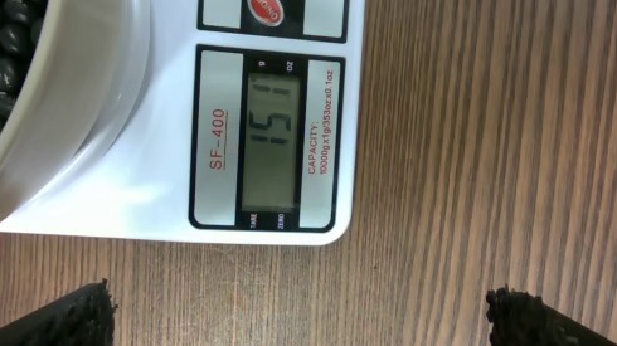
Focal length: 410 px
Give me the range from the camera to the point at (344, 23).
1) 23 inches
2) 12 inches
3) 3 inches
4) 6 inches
4
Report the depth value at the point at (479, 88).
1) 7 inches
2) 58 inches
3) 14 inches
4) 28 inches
1
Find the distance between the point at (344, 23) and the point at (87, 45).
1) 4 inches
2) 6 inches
1
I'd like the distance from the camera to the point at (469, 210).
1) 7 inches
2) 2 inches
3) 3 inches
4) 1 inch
1
